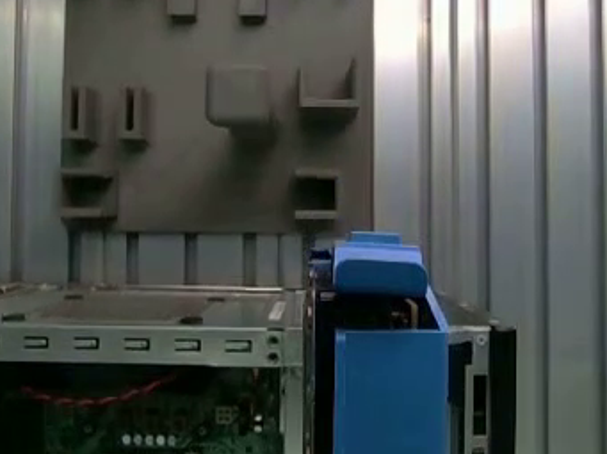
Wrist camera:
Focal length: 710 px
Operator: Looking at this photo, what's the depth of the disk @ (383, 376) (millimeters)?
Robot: around 120 mm
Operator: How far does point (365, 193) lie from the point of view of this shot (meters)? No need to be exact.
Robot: around 0.48 m
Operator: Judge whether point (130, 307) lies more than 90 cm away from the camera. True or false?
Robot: false
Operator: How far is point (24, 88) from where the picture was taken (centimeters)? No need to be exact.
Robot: around 48 cm
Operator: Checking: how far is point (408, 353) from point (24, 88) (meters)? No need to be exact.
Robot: around 0.43 m
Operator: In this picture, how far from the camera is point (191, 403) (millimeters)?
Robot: around 461 mm
